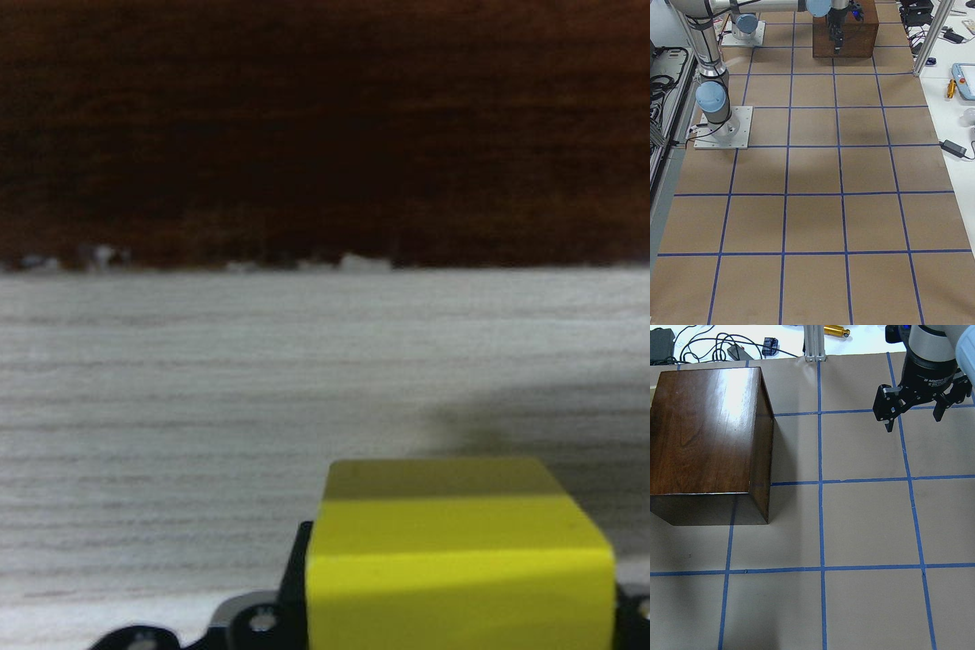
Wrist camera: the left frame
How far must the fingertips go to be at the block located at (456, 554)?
~0.063 meters

